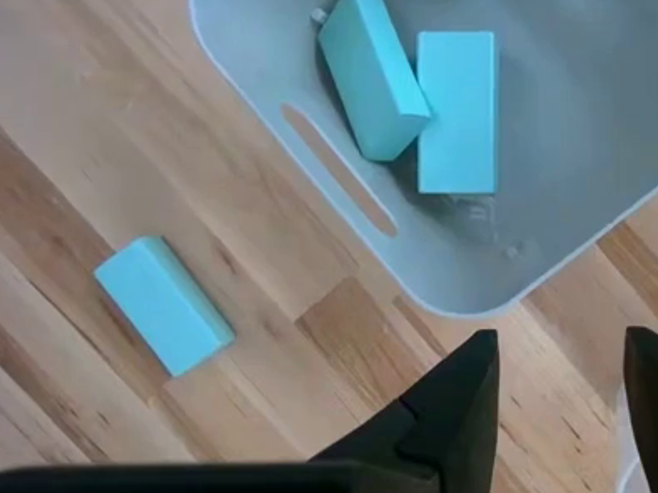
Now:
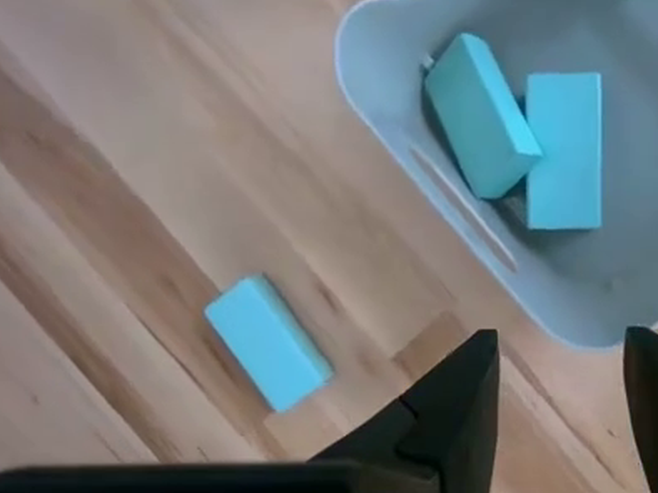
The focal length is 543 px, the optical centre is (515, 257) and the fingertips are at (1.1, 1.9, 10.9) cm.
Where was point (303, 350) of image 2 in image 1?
[200, 313]
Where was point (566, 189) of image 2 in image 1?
[458, 153]
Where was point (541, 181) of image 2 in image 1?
[432, 144]
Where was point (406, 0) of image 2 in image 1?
out of view
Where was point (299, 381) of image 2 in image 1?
[198, 344]
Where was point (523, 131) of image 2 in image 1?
[412, 91]
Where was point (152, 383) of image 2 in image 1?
[48, 349]
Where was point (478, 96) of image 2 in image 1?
[366, 54]
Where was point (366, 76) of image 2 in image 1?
[237, 28]
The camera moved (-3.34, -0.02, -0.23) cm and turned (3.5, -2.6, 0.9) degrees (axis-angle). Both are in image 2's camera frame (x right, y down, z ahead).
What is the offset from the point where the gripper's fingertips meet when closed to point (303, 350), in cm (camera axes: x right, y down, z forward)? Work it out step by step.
Same point in image 1: (200, 313)
Lens distortion: small
With the camera's turn undone = (200, 313) rotated by (-3.5, 2.6, -0.9) degrees = (231, 350)
Shift in x = 231 - 303 = -72 px
Pixels from centre = 231 - 515 = -284 px
Depth = (focal length * move right - pixels from centre * move ahead) / shift = (543 * (-3.34) - (-284) * (-0.23)) / (-72) = (-1813.62 - 65.32) / (-72) = -1878.94 / (-72) = 26.1 cm
Right of the camera = (x - centre x) * depth / focal length = (303 - 515) * 26.1 / 543 = -10.2 cm
Down from the camera = (y - centre y) * depth / focal length = (350 - 257) * 26.1 / 543 = 4.5 cm
From the fingertips = (right, down, depth) - fingertips = (-10.2, 4.5, 26.1) - (1.1, 1.9, 10.9) = (-11.3, 2.6, 15.2) cm
Between the fingers? no
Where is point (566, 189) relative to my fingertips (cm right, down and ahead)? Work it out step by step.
Same point in image 1: (458, 153)
Lens distortion: small
With the camera's turn undone = (458, 153) rotated by (-3.5, 2.6, -0.9) degrees = (482, 188)
Shift in x = 482 - 566 = -84 px
Pixels from centre = 482 - 515 = -33 px
Depth = (focal length * move right - pixels from centre * move ahead) / shift = (543 * (-3.34) - (-33) * (-0.23)) / (-84) = (-1813.62 - 7.59) / (-84) = -1821.21 / (-84) = 21.7 cm
Right of the camera = (x - centre x) * depth / focal length = (566 - 515) * 21.7 / 543 = 2.0 cm
Down from the camera = (y - centre y) * depth / focal length = (189 - 257) * 21.7 / 543 = -2.7 cm
From the fingertips = (right, down, depth) - fingertips = (2.0, -2.7, 21.7) - (1.1, 1.9, 10.9) = (0.9, -4.6, 10.8) cm
Between the fingers? no
